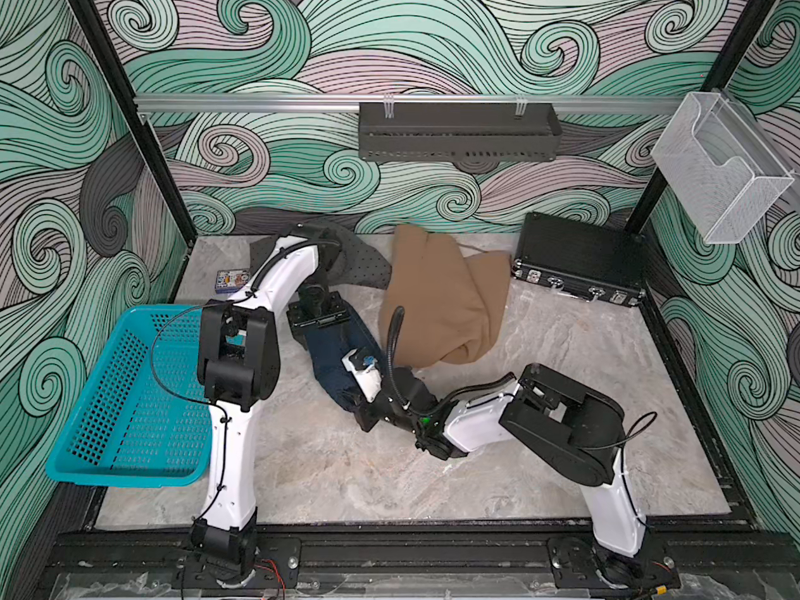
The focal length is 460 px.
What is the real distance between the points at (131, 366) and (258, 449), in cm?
32.3
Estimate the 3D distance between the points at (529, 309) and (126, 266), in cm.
90.6
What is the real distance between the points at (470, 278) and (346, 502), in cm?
56.7
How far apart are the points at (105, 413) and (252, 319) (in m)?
0.507
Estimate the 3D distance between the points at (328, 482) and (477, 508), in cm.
27.0
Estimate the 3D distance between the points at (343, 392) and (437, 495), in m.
0.249
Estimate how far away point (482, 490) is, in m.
0.827
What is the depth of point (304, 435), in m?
0.895
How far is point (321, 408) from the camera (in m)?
0.926
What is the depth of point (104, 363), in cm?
87.9
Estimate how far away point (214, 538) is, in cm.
64.5
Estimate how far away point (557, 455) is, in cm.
52.2
